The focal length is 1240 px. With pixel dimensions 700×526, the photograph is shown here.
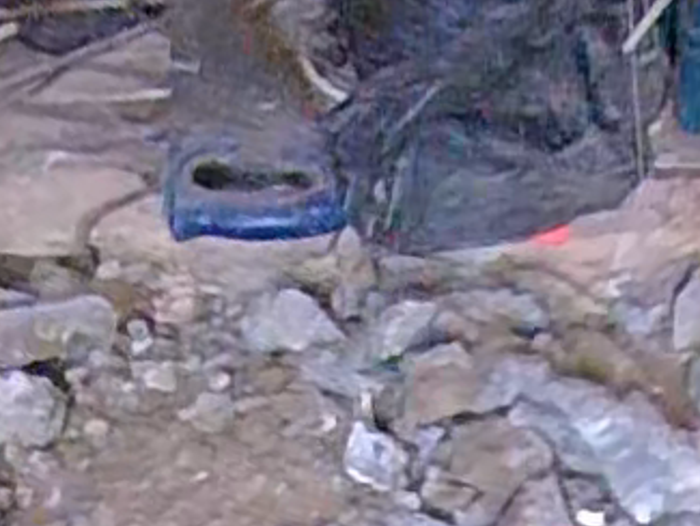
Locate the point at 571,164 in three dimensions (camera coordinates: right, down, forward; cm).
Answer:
(16.3, -7.2, 91.1)

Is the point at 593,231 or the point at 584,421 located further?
the point at 593,231

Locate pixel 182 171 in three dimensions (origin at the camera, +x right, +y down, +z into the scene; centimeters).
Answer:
(-12.5, -6.8, 92.2)

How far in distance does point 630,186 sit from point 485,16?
0.181 m

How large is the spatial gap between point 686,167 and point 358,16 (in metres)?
0.318

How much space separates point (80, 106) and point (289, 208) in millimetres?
268

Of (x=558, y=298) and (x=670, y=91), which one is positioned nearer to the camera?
(x=558, y=298)

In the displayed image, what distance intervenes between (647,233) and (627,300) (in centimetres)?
5.4

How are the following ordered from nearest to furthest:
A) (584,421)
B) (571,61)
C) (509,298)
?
1. (584,421)
2. (509,298)
3. (571,61)

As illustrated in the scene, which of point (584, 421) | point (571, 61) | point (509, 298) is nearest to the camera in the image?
point (584, 421)

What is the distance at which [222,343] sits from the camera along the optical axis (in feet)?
2.765

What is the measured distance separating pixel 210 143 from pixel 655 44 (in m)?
0.392

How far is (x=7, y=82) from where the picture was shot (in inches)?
41.70

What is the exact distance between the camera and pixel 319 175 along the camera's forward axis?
0.893 metres

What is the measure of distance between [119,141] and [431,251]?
28.8 cm

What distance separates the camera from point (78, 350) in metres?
0.825

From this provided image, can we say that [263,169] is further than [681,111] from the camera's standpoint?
No

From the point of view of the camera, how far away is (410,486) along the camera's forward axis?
73.3 centimetres

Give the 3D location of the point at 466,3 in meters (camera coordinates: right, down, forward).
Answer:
(0.096, -0.213, 1.013)

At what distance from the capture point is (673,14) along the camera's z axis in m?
1.051

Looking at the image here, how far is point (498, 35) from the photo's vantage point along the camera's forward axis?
3.328 feet

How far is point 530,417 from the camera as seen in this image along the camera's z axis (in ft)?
2.493

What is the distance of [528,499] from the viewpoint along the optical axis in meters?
0.695
